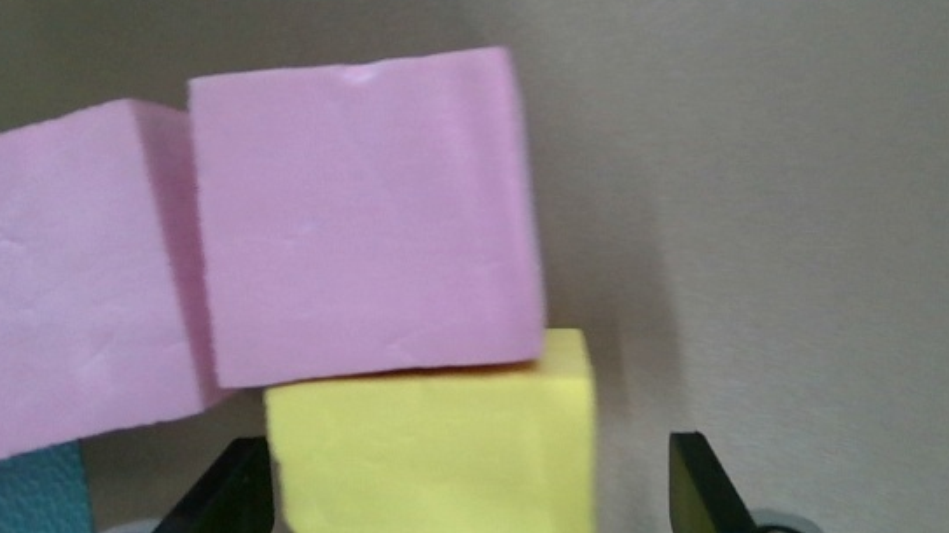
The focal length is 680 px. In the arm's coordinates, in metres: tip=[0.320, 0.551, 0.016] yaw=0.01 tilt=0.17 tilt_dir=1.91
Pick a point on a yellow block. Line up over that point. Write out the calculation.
Yellow block: pixel (439, 486)
Spot straight below the gripper: (471, 446)
Gap right in the picture ~ -0.002 m
Gap up in the picture ~ 0.005 m (as if seen from straight overhead; perspective puts the point's pixel below the landing spot)
Picture right, in the arm's axes = (cos(yaw), sin(yaw)) = (cos(0.01), sin(0.01)) = (1.000, 0.010)
Picture up, in the arm's axes = (-sin(yaw), cos(yaw)) = (-0.010, 1.000)
Move = gap right * picture right + gap up * picture up = -0.002 * (1.000, 0.010) + 0.005 * (-0.010, 1.000) = (-0.002, 0.005) m
Target = tip + move = (0.320, 0.551) + (-0.002, 0.005) = (0.318, 0.556) m
Distance to move = sqrt((-0.002)**2 + 0.005**2) = 0.005 m
Lined up before the move (within 0.02 m)? 0.005 < 0.02, so yes
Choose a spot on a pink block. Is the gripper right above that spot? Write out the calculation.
Pink block: pixel (366, 189)
Spot straight below the gripper: (471, 446)
Gap right in the picture ~ -0.015 m
Gap up in the picture ~ 0.060 m
Picture right, in the arm's axes = (cos(yaw), sin(yaw)) = (cos(0.01), sin(0.01)) = (1.000, 0.010)
Picture up, in the arm's axes = (-sin(yaw), cos(yaw)) = (-0.010, 1.000)
Move = gap right * picture right + gap up * picture up = -0.015 * (1.000, 0.010) + 0.060 * (-0.010, 1.000) = (-0.016, 0.060) m
Target = tip + move = (0.320, 0.551) + (-0.016, 0.060) = (0.304, 0.611) m
Distance to move = sqrt((-0.016)**2 + 0.060**2) = 0.062 m
Lined up (within 0.02 m)? 0.062 >= 0.02, so no
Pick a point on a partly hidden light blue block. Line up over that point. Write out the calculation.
Partly hidden light blue block: pixel (20, 507)
Spot straight below the gripper: (471, 446)
Gap right in the picture ~ -0.107 m
Gap up in the picture ~ -0.012 m
Picture right, in the arm's axes = (cos(yaw), sin(yaw)) = (cos(0.01), sin(0.01)) = (1.000, 0.010)
Picture up, in the arm's axes = (-sin(yaw), cos(yaw)) = (-0.010, 1.000)
Move = gap right * picture right + gap up * picture up = -0.107 * (1.000, 0.010) + (-0.012) * (-0.010, 1.000) = (-0.107, -0.013) m
Target = tip + move = (0.320, 0.551) + (-0.107, -0.013) = (0.213, 0.538) m
Distance to move = sqrt((-0.107)**2 + (-0.013)**2) = 0.108 m
Lined up before the move (within 0.02 m)? 0.108 >= 0.02, so no
